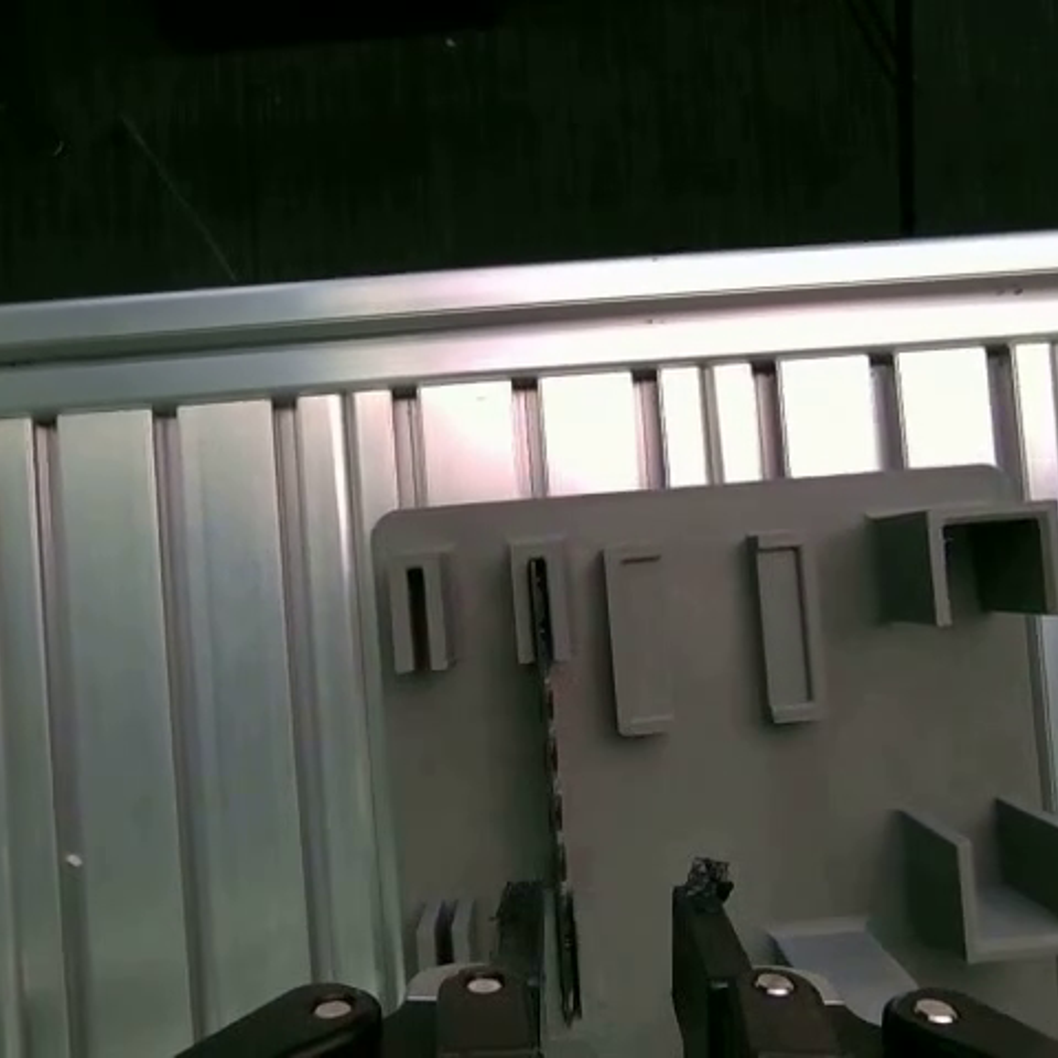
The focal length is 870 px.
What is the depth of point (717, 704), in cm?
27.9
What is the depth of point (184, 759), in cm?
28.1
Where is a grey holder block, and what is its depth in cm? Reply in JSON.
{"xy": [1023, 909], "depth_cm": 25.6}
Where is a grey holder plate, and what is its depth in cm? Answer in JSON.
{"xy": [759, 717], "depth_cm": 27.9}
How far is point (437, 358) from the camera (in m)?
0.288
